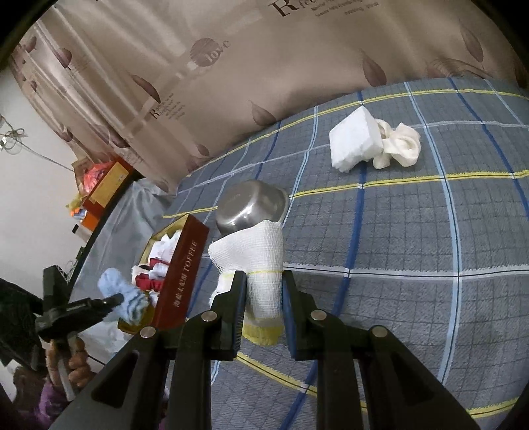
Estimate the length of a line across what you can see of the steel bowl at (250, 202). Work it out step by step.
True size ≈ 11.3 cm
Edge pixels: (216, 213), (288, 194)
Size in pixels = √((288 - 216)² + (213 - 194)²) = 74 px
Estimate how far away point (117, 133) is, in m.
0.590
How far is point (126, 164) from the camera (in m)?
0.896
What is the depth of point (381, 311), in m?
0.132
